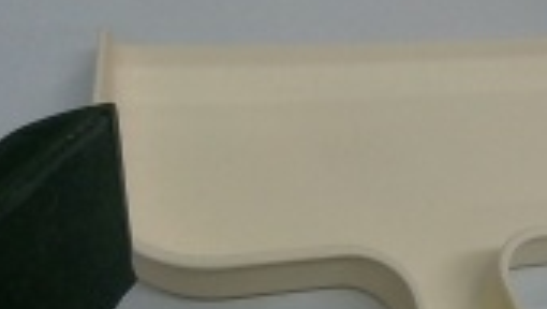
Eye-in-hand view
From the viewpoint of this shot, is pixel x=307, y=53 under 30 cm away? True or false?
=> True
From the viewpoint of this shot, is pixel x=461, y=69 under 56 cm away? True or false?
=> True
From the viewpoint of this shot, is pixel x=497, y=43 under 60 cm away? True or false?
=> True
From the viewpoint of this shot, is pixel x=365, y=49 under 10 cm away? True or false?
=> False
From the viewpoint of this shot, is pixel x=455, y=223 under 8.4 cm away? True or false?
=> False
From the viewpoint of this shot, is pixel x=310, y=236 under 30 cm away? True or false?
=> True
